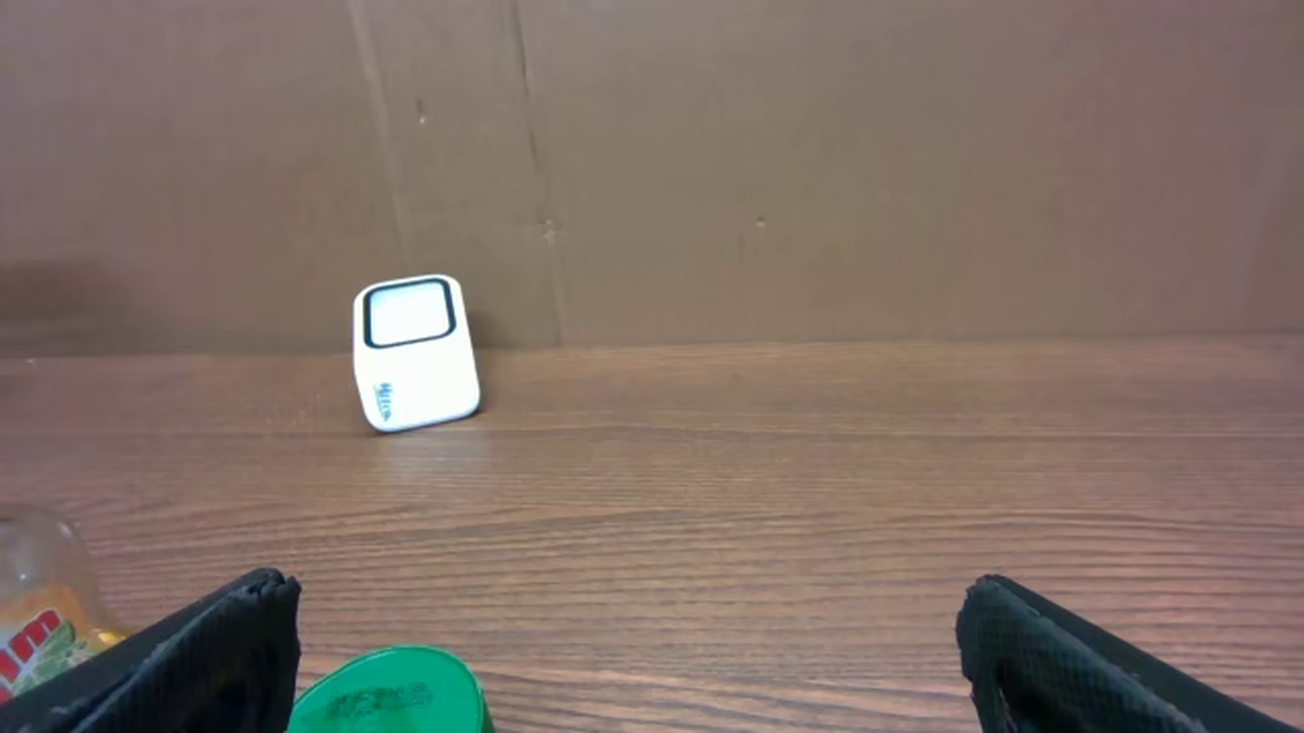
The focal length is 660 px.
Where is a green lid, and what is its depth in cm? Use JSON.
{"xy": [404, 691], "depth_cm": 20.7}
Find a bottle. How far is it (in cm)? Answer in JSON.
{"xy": [62, 628], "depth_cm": 22.8}
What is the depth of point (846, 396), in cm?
52.5
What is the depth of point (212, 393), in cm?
61.7
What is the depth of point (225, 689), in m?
0.08
